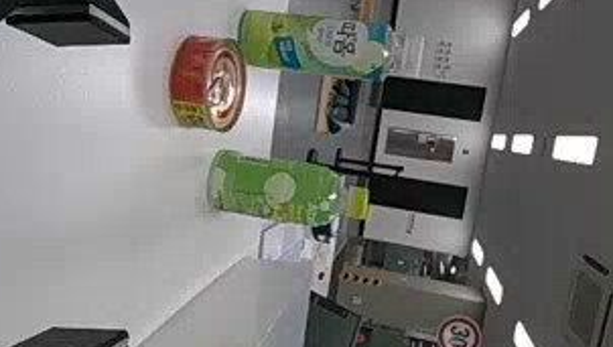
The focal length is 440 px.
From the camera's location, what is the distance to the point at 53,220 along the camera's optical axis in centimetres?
24.2

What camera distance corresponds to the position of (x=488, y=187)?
839.1 cm

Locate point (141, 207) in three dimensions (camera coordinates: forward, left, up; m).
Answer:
(0.319, 0.117, -0.025)

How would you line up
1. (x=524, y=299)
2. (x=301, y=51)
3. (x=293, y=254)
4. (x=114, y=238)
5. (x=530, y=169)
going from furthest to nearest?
(x=530, y=169) → (x=524, y=299) → (x=293, y=254) → (x=301, y=51) → (x=114, y=238)

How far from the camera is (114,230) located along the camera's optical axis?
0.966ft

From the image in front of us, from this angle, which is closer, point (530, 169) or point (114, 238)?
point (114, 238)

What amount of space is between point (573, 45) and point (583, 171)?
1.827 metres

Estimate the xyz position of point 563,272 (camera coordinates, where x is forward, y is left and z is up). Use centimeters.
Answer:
(416.1, -255.0, -98.9)

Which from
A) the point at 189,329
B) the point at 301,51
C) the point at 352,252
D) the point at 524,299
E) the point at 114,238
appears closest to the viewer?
the point at 114,238

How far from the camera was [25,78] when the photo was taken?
213 millimetres

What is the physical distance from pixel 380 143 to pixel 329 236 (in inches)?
319.03

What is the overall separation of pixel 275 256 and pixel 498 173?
7.648 m

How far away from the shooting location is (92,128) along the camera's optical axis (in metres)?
0.260

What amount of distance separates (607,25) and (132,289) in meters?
5.256

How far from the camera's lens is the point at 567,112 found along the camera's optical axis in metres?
4.897

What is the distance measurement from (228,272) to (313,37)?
0.268 metres

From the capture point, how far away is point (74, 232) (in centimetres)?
25.8

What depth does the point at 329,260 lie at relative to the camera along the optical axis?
70.49 inches

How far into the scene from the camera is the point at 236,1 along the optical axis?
418 millimetres

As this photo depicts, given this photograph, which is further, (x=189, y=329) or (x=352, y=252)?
(x=352, y=252)

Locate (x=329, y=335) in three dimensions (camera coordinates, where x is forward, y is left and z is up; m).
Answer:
(1.113, -0.061, -0.418)

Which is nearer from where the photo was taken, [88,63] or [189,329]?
[88,63]

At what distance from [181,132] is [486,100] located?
9272 millimetres
